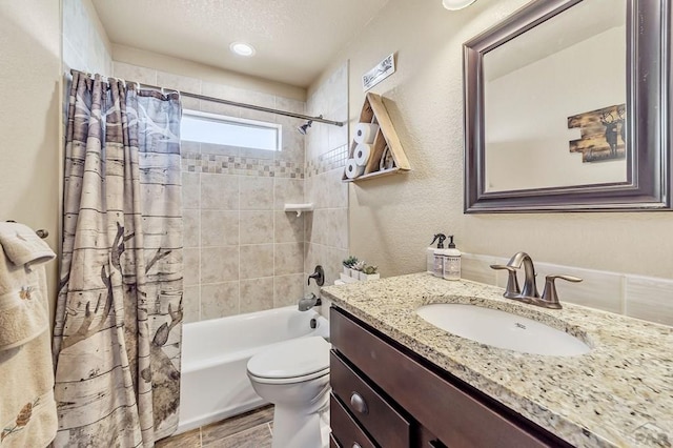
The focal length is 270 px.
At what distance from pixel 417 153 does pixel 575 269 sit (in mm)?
755

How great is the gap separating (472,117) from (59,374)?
2.00 m

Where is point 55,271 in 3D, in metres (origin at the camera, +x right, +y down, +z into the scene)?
(-1.24, 0.21, 1.19)

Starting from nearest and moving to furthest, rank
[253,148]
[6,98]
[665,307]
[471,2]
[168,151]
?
[665,307] < [6,98] < [471,2] < [168,151] < [253,148]

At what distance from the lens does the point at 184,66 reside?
6.81ft

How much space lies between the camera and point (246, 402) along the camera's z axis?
5.62 ft

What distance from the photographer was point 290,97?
2459 millimetres

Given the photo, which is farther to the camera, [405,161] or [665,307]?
[405,161]

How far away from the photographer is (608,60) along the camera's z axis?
71cm

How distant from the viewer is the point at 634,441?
0.99ft

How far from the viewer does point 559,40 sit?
810 mm

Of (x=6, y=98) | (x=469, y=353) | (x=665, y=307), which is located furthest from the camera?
(x=6, y=98)

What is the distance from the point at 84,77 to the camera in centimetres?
128

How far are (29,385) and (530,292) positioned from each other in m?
1.46

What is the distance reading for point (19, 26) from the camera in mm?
886

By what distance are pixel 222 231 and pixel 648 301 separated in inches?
90.1

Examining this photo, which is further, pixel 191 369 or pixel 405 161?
pixel 191 369

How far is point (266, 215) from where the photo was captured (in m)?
2.37

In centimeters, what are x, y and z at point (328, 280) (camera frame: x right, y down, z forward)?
(-6, 44, 213)

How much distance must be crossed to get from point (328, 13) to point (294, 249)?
5.81 feet

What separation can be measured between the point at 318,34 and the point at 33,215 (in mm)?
1750

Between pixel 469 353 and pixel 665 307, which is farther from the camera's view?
pixel 665 307

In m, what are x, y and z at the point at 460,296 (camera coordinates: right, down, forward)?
(0.40, 0.23, 0.86)
